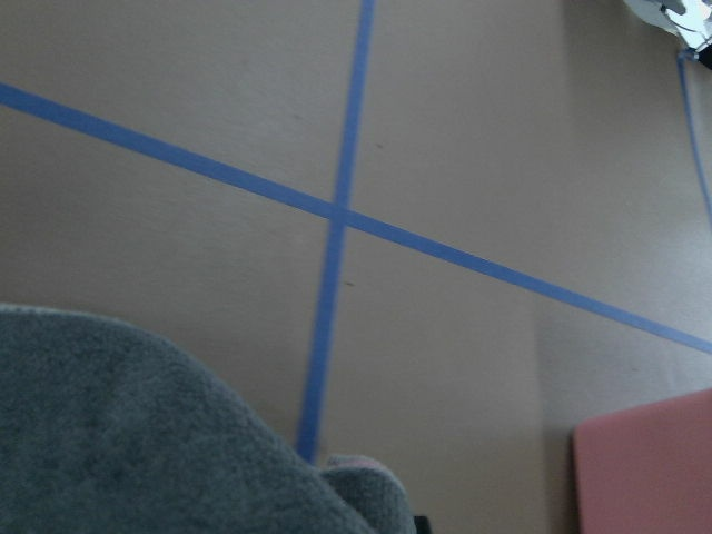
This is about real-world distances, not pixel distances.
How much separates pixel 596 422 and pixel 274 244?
0.183 meters

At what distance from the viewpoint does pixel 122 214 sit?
21.3 cm

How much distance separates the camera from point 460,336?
0.294 metres

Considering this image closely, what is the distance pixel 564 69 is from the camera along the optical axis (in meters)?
0.475

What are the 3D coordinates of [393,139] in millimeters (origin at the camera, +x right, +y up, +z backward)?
(22, 78, -318)

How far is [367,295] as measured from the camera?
268 millimetres

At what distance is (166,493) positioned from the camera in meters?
0.161

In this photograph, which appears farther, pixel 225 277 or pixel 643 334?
pixel 643 334

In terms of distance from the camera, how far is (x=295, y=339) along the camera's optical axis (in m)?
0.237

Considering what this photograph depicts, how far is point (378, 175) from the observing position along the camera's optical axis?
30.0 centimetres

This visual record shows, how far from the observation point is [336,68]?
1.021ft

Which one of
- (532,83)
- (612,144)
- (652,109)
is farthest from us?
(652,109)

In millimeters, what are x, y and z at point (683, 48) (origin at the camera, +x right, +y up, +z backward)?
(419, 279, -657)

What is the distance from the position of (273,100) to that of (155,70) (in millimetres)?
60

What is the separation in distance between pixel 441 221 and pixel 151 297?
0.581 ft

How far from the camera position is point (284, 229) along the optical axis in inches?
9.96

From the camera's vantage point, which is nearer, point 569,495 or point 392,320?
point 392,320

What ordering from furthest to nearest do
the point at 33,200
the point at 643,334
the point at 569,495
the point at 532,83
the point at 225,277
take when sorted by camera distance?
the point at 532,83, the point at 643,334, the point at 569,495, the point at 225,277, the point at 33,200

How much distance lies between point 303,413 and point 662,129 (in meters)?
0.527

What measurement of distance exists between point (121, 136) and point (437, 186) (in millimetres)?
184

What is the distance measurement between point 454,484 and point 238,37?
0.260 m

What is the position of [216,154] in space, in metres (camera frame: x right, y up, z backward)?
(-0.068, 0.053, -0.247)

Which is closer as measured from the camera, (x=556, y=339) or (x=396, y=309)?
(x=396, y=309)
